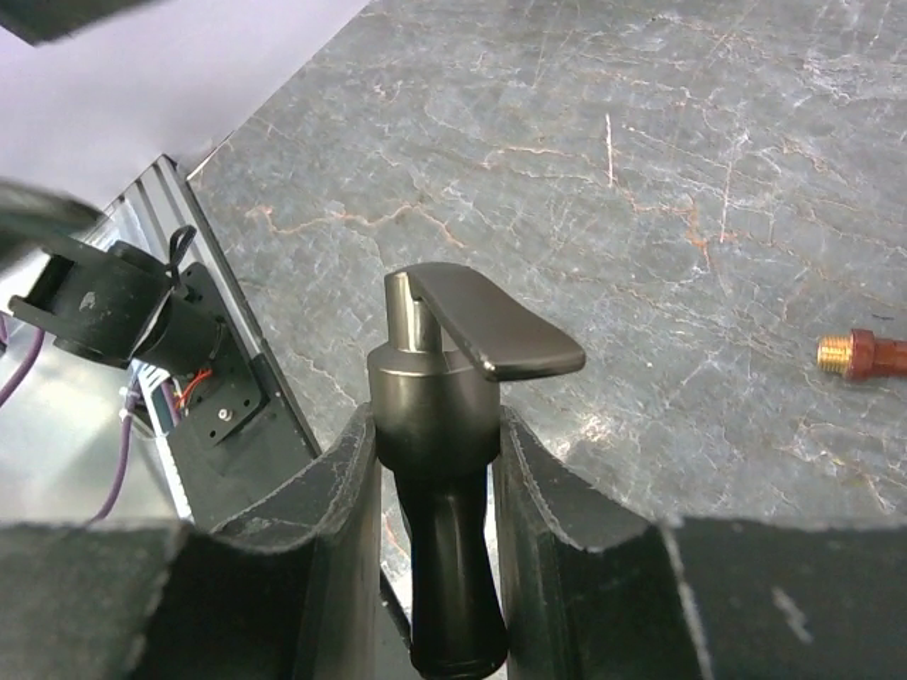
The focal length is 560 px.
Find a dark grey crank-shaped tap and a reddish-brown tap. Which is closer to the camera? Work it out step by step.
Dark grey crank-shaped tap: pixel (461, 339), depth ≈ 9.0 cm
Reddish-brown tap: pixel (860, 357), depth ≈ 27.4 cm
Comparison: 9.0 < 27.4
Closer: dark grey crank-shaped tap
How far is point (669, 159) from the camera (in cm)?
38.5
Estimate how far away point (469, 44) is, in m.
0.52
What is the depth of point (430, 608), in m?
0.11
